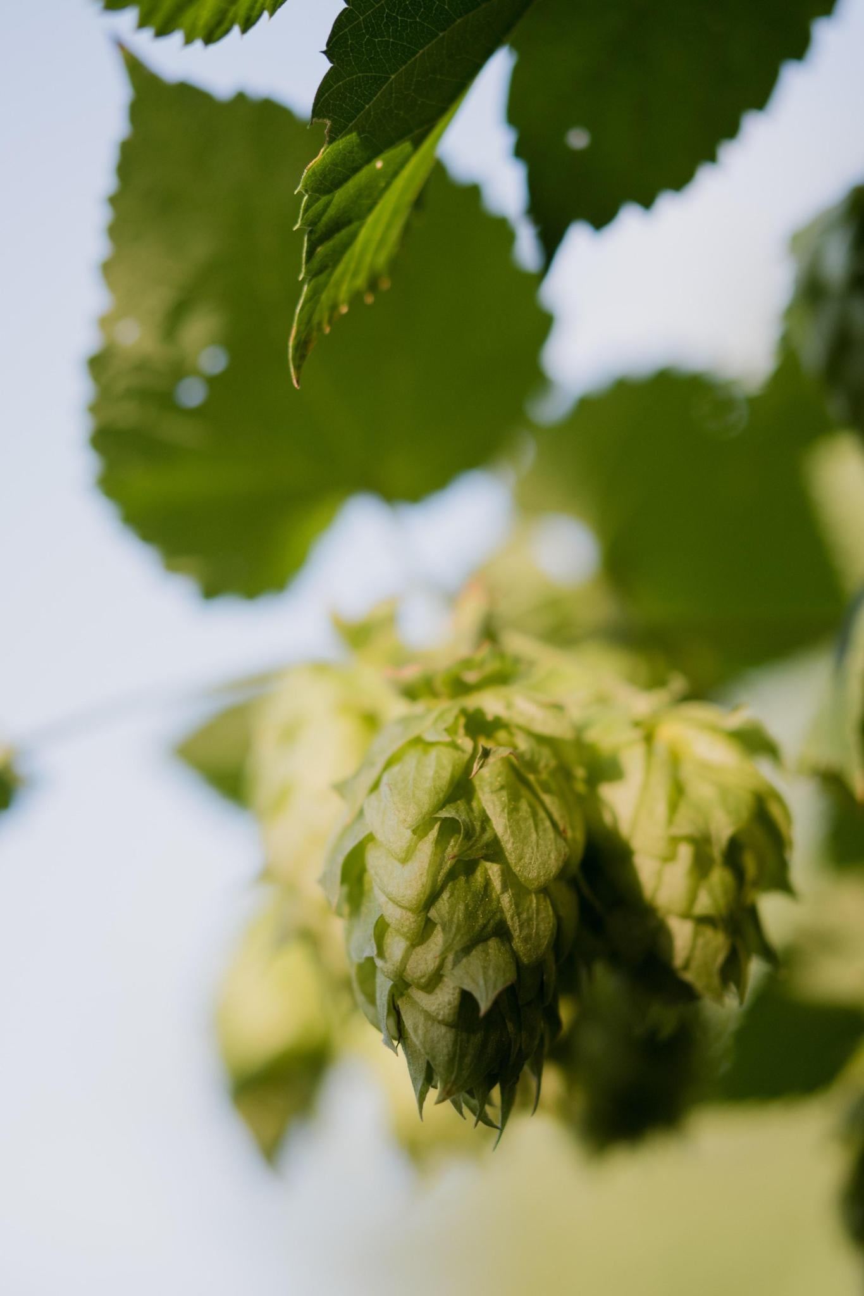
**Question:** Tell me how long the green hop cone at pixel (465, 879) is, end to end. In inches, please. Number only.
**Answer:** 1.7

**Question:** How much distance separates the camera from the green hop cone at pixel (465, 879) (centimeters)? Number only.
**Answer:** 16.1

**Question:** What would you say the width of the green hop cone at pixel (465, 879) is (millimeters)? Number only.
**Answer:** 23

